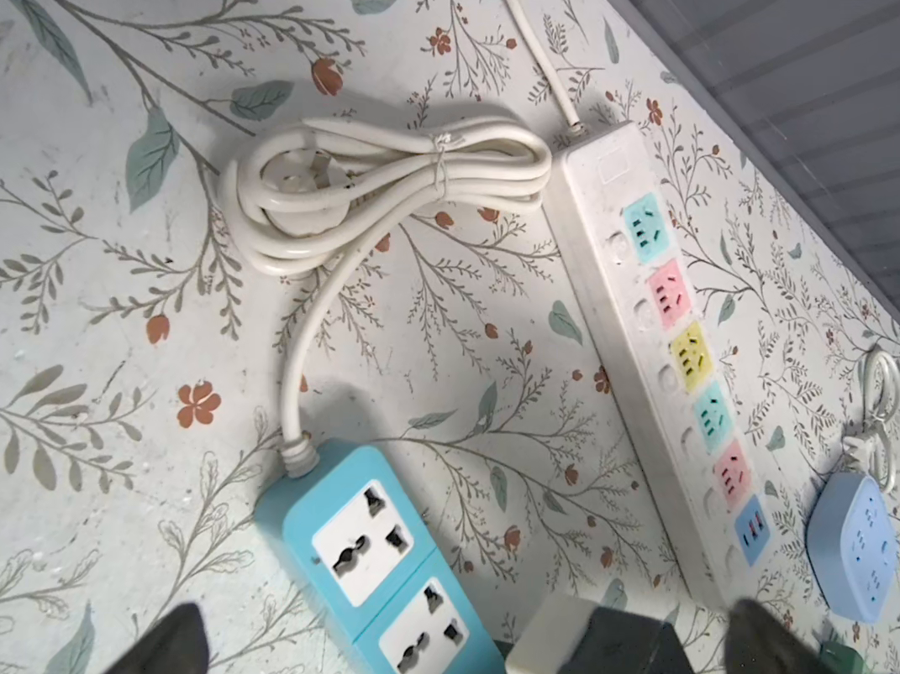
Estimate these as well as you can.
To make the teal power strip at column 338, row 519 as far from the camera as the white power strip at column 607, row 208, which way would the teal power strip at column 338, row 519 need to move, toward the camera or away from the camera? Away from the camera
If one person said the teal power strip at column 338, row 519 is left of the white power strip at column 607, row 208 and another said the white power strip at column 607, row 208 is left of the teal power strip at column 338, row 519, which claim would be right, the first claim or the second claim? The first claim
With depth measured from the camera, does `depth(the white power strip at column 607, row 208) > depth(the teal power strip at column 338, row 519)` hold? Yes
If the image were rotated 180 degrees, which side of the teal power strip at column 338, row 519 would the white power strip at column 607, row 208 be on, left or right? Left
